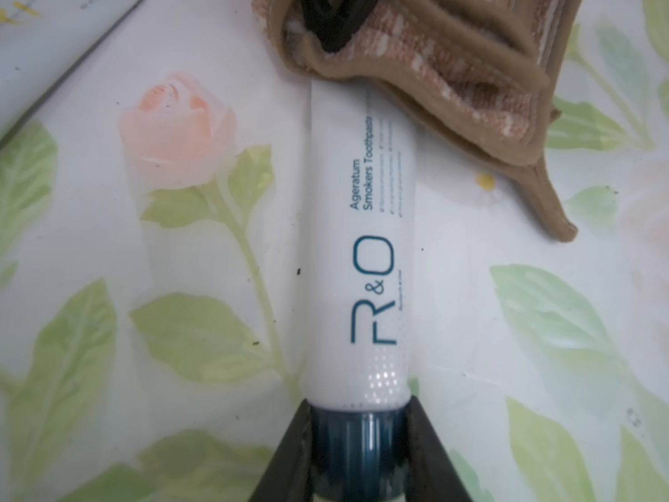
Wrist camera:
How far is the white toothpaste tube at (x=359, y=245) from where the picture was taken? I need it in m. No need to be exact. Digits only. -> 0.10
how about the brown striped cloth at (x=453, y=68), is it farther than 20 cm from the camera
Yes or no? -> No
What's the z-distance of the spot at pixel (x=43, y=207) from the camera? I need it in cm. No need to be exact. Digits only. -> 12
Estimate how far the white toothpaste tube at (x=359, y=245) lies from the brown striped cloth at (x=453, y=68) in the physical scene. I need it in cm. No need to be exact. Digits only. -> 7
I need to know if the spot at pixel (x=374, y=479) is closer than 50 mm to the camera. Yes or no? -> No
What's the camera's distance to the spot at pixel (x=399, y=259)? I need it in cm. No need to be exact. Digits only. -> 10
